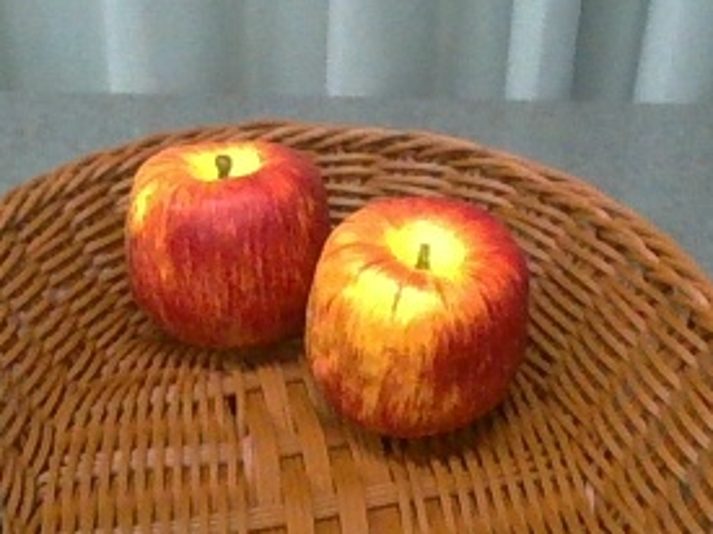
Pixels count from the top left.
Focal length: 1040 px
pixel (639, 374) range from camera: 31.0 centimeters
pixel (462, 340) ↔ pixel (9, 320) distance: 14.4 centimeters
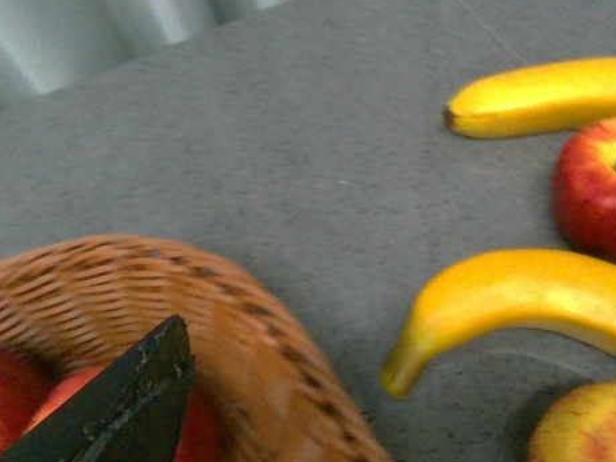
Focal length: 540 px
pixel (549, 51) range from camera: 36.6 centimeters
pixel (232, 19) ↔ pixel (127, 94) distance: 11.7 centimeters
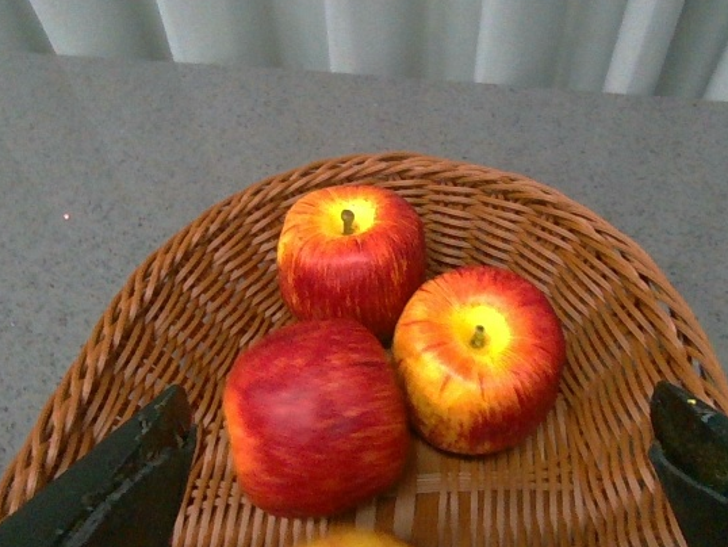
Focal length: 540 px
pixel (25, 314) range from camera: 31.6 centimeters
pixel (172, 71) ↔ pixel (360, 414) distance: 46.8 centimeters
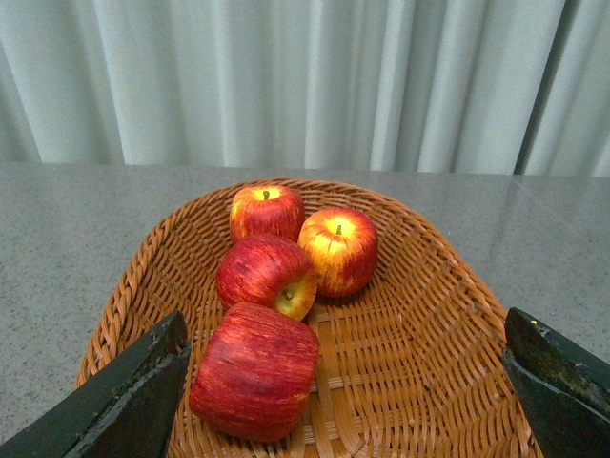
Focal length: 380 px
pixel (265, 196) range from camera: 33.8 centimeters
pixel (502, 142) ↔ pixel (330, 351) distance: 50.3 centimeters
